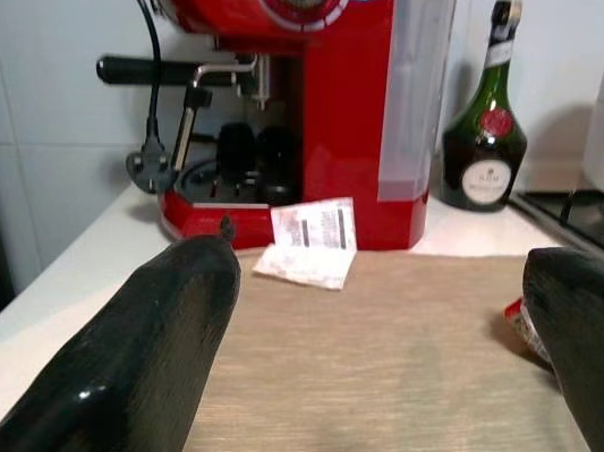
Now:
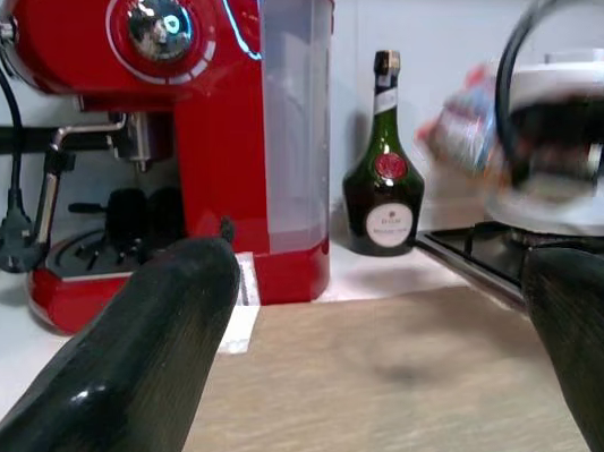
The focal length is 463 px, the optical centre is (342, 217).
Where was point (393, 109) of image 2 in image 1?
[506, 63]
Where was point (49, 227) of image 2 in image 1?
[184, 156]
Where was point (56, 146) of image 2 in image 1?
[195, 83]
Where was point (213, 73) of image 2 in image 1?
[345, 21]
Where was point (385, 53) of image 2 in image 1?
[507, 3]
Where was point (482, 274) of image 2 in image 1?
[578, 241]
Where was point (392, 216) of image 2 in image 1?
[491, 174]
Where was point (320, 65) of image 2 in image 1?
[446, 16]
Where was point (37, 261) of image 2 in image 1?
[170, 185]
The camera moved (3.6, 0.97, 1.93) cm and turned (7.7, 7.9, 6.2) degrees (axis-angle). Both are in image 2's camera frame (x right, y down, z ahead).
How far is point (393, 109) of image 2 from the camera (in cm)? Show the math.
In image 1: (506, 63)
Lens distortion: small
Corrected for the turn = (506, 63) rotated by (-7.7, -7.9, -6.2) degrees = (420, 121)
Disparity in x = 420 - 393 = 27 px
Pixels from centre = 420 - 342 = 78 px
Depth = (focal length * move right - pixels from centre * move ahead) / disparity = (463 * 3.6 - 78 * 1.93) / 27 = (1666.8 - 150.54) / 27 = 1516.26 / 27 = 56.2 cm
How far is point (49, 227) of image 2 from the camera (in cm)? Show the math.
In image 1: (184, 156)
Lens distortion: small
Corrected for the turn = (184, 156) rotated by (-7.7, -7.9, -6.2) degrees = (107, 239)
Disparity in x = 107 - 49 = 58 px
Pixels from centre = 107 - 342 = -235 px
Depth = (focal length * move right - pixels from centre * move ahead) / disparity = (463 * 3.6 - (-235) * 1.93) / 58 = (1666.8 - (-453.55)) / 58 = 2120.35 / 58 = 36.6 cm
